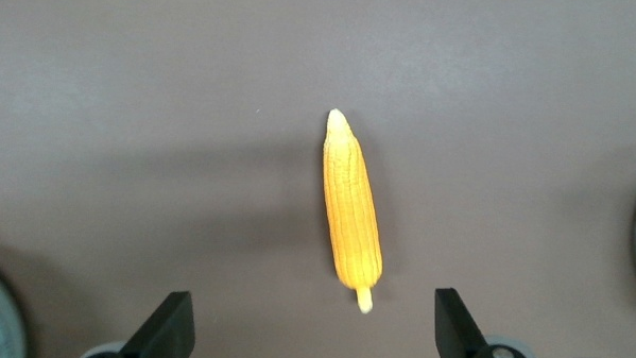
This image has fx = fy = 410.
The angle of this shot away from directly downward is 12 deg.
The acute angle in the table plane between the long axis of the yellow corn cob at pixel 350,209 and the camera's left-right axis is 82 deg.
